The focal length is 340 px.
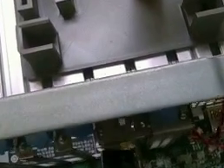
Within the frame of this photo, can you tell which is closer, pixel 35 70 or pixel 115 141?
pixel 115 141

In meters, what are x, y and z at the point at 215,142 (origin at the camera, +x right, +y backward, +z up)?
(0.079, -0.270, -0.044)

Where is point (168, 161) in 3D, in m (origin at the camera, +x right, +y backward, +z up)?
(0.044, -0.273, -0.060)

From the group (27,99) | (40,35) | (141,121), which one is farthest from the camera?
(40,35)

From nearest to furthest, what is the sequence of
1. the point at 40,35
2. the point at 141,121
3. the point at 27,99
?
the point at 27,99, the point at 141,121, the point at 40,35

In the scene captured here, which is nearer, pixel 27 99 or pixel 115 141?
pixel 27 99

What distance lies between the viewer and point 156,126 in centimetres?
17.1

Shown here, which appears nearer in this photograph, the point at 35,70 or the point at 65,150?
the point at 65,150

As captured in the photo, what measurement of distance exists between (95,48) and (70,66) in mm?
28

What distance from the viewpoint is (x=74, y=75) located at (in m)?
0.317

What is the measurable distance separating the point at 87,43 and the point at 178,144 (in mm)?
122

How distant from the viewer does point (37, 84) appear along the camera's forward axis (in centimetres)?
31.8

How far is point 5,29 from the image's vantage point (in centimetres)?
33.4

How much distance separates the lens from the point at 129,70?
1.044 ft

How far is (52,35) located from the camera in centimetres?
30.5

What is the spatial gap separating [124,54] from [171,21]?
55mm

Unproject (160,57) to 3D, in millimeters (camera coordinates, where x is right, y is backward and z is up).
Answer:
(45, -318, 25)

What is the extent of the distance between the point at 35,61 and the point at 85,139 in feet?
0.467

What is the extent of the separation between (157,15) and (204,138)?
0.405ft

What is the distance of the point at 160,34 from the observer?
0.319 metres

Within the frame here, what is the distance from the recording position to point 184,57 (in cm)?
31.8

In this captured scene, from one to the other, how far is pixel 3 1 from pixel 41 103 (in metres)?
0.242

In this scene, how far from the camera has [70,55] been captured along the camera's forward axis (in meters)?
0.318
